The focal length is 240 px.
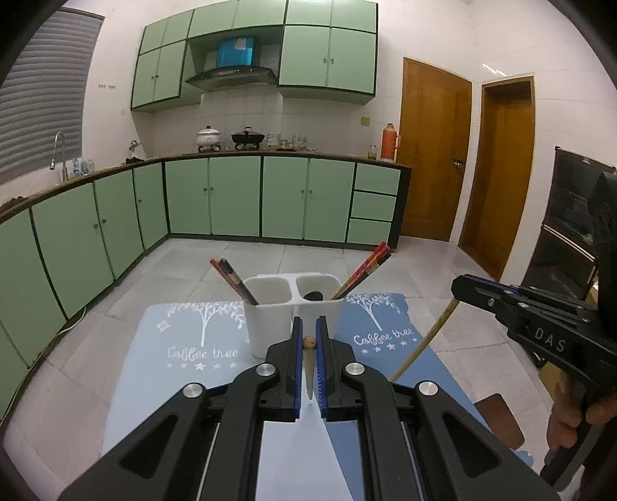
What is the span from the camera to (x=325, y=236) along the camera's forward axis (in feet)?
6.58

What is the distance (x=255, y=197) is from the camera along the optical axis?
1.86 m

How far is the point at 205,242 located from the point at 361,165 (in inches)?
58.20

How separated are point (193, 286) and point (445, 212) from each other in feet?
8.79

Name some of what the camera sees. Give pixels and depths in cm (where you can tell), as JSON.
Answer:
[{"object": "thin wooden chopstick", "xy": [309, 370]}, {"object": "bench", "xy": [186, 404], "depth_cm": 5.5}, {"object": "white plastic two-compartment utensil holder", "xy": [270, 332], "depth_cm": 33.8}]

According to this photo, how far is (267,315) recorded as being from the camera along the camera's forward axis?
31.8 cm

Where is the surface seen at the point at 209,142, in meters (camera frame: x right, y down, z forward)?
(-0.899, -1.091, 1.815)

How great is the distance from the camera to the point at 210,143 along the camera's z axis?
182.8 centimetres

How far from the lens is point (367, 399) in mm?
61

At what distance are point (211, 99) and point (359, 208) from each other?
1.91 m

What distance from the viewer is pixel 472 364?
3.068 feet

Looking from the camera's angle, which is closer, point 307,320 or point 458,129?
point 307,320

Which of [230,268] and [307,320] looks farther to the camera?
[307,320]

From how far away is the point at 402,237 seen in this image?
2492 mm

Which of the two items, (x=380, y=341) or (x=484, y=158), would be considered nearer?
(x=380, y=341)

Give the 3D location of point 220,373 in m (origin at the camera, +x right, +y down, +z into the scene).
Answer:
(-0.141, 0.178, 0.329)

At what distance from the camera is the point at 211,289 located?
1.37 metres

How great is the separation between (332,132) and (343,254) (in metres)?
1.22
